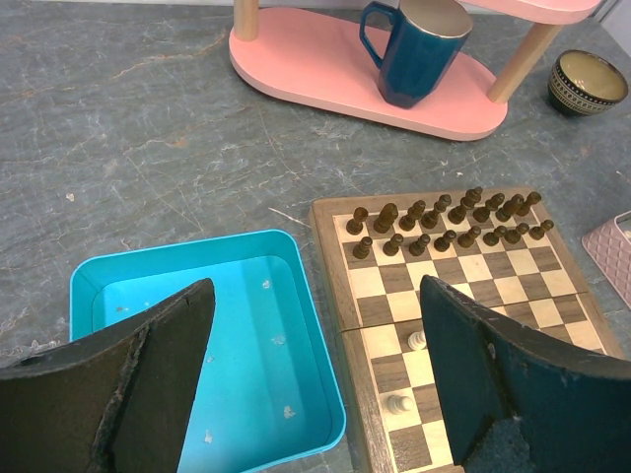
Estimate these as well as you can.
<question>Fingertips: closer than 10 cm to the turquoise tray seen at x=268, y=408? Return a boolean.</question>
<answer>false</answer>
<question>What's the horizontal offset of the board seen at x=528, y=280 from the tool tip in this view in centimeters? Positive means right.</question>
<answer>22.5</answer>
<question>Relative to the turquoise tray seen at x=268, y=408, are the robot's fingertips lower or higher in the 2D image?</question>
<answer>higher</answer>
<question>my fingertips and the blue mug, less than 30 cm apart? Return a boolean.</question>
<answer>false</answer>
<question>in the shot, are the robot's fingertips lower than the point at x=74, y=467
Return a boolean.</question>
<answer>false</answer>
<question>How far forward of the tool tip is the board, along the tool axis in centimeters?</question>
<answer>14.8</answer>
